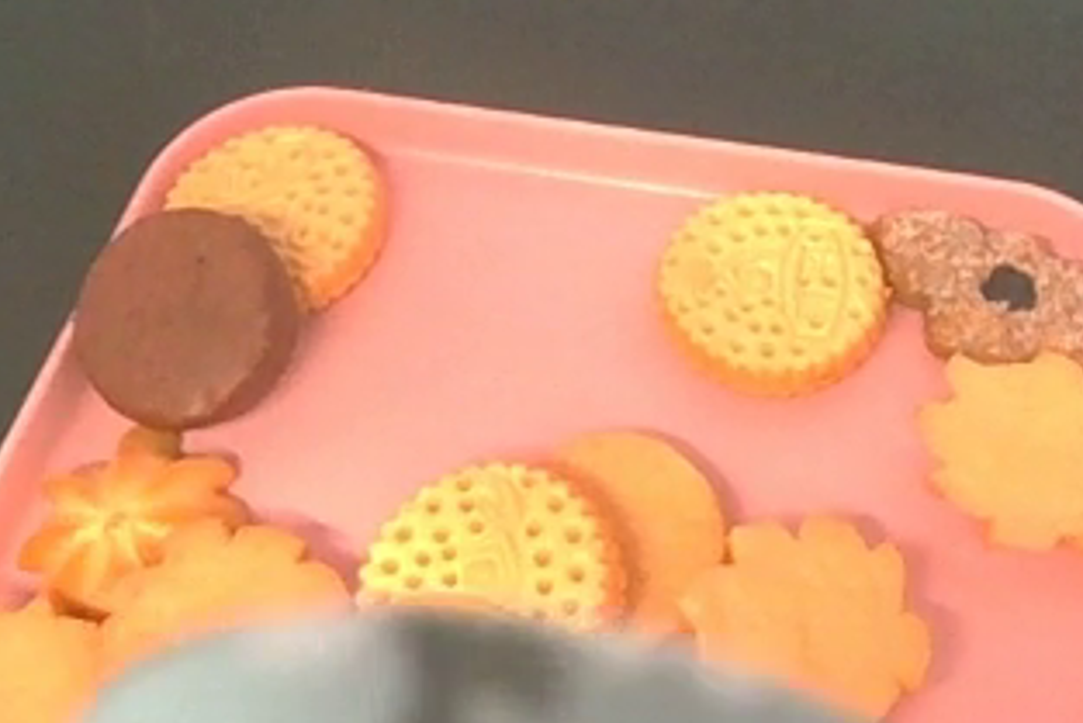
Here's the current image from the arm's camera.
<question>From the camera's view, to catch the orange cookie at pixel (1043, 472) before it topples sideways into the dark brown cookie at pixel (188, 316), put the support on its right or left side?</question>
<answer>left</answer>
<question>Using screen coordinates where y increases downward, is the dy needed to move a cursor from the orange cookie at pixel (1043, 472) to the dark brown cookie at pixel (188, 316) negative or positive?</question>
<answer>negative</answer>
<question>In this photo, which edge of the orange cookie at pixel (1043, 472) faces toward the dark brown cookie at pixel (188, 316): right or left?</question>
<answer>left</answer>
